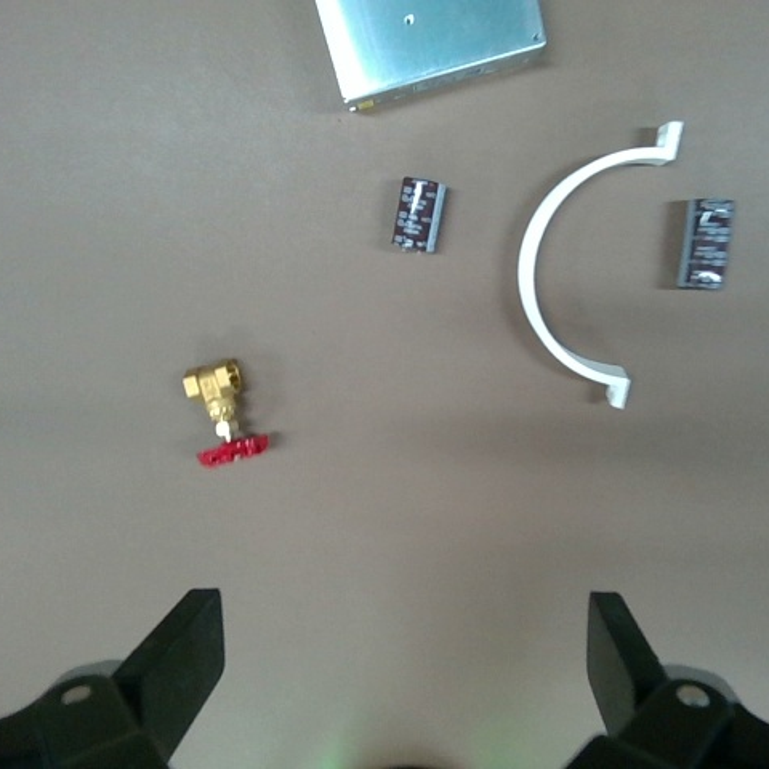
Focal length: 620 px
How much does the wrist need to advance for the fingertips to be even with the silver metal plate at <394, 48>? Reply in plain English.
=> 238 mm forward.
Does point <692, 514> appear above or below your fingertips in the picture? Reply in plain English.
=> Point <692, 514> appears above the fingertips in the picture.
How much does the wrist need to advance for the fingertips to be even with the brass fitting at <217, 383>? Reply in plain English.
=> 290 mm forward.
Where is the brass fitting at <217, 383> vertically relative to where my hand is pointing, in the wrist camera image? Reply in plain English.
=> It's 43 mm up.
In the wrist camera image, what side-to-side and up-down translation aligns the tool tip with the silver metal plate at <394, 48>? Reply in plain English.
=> Jog 20 mm to the left and 253 mm up.
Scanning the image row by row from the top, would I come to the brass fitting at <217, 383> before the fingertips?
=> Yes.
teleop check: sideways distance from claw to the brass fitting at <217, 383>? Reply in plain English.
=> Around 155 mm to the left.
